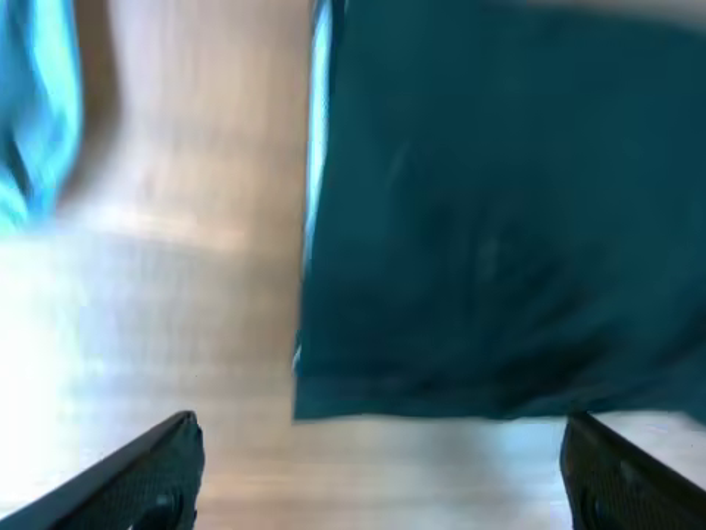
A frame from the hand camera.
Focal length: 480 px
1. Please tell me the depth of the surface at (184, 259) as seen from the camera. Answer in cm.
23.6 cm
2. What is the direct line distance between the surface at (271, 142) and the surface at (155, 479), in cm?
17.5 cm
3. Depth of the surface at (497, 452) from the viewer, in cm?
33.6 cm
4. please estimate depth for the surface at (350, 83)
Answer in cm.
22.7 cm
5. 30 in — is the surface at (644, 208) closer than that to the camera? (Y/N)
Y
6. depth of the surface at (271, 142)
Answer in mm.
227 mm
